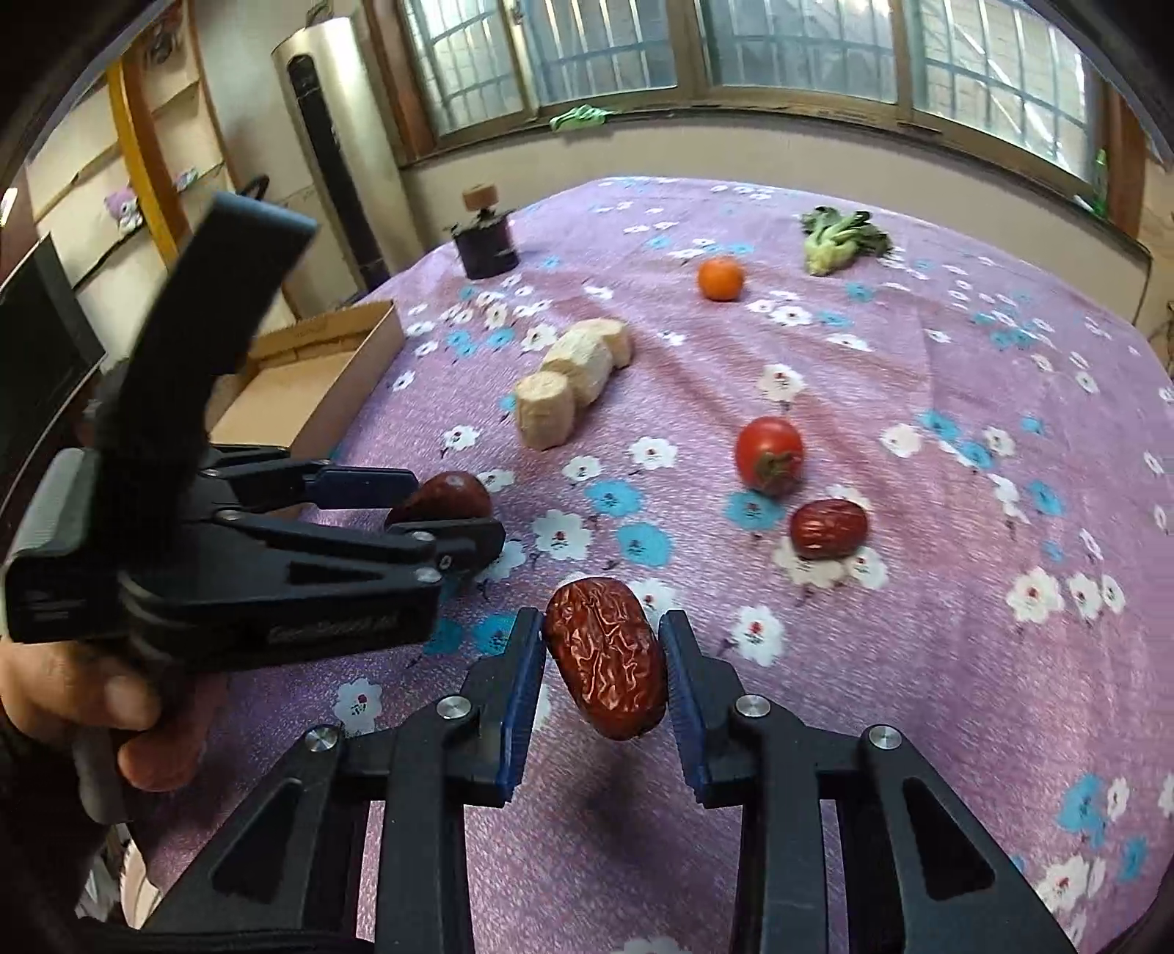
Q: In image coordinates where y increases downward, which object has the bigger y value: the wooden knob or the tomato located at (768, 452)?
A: the tomato
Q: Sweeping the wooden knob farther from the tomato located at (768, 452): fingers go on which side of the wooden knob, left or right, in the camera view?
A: right
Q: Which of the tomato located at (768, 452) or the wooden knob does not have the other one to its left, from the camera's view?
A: the wooden knob
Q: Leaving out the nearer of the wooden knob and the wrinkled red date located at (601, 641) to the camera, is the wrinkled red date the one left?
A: no
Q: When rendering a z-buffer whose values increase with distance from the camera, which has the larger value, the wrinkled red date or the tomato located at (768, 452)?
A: the tomato
